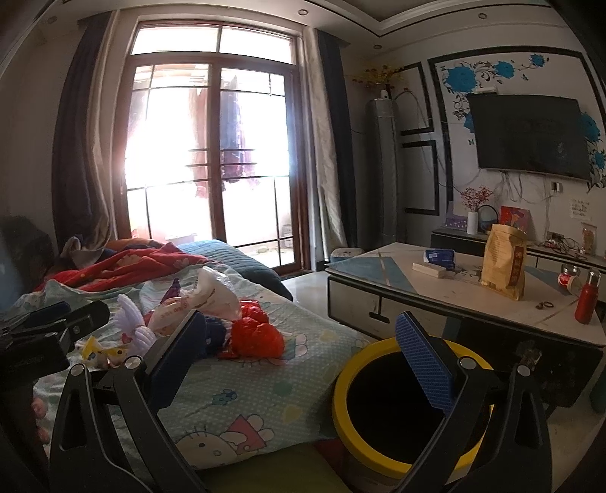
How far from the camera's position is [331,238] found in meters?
2.209

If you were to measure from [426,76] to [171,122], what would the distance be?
8.569 feet

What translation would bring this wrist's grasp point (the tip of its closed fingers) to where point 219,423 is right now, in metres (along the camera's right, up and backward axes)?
(-0.086, -0.145, -0.053)

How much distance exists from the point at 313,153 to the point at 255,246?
3.386 feet

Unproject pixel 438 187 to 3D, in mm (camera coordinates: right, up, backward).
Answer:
(1429, 645, -2065)

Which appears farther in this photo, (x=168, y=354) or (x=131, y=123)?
(x=131, y=123)

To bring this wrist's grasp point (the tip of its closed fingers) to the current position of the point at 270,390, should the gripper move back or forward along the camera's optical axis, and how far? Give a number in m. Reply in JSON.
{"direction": "forward", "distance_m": 0.102}

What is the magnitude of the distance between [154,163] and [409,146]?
2.529 meters

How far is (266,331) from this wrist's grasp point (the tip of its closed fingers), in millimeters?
181

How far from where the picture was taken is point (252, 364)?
272mm

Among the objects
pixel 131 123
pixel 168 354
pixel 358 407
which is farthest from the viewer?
pixel 131 123

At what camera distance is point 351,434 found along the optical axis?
0.200 meters

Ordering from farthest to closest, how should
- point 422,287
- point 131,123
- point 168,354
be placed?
point 131,123
point 422,287
point 168,354

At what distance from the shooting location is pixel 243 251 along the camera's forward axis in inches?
82.09

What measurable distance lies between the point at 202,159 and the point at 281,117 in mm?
911

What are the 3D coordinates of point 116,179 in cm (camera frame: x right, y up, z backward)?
(-138.5, 51.6, -127.1)

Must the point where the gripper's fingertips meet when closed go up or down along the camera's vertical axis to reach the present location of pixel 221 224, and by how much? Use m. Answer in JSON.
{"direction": "up", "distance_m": 0.242}

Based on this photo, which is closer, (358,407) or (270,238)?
(358,407)

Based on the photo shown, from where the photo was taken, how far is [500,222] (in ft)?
4.999

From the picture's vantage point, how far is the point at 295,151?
213.2cm

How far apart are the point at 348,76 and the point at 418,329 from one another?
287.4cm

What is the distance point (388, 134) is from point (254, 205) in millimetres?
1537

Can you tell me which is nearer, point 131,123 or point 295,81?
point 131,123

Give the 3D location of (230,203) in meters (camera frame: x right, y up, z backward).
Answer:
(-0.617, 0.399, -1.947)

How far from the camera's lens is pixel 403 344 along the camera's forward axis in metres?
0.097

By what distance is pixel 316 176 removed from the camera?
2.108 meters

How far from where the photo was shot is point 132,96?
1.193 metres
